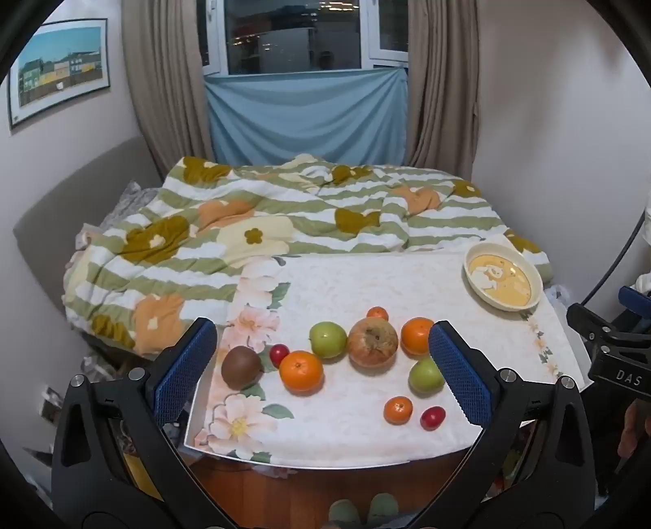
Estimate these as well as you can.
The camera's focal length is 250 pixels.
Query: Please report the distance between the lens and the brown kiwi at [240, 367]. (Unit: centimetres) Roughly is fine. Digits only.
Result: 30
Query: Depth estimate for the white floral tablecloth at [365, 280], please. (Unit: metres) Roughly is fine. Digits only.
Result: 0.47
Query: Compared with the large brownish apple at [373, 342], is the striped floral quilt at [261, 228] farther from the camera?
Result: Yes
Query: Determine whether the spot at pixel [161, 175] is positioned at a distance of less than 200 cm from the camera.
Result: Yes
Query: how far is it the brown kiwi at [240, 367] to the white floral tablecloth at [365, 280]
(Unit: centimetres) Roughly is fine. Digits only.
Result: 28
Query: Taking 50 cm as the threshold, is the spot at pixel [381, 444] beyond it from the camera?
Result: No
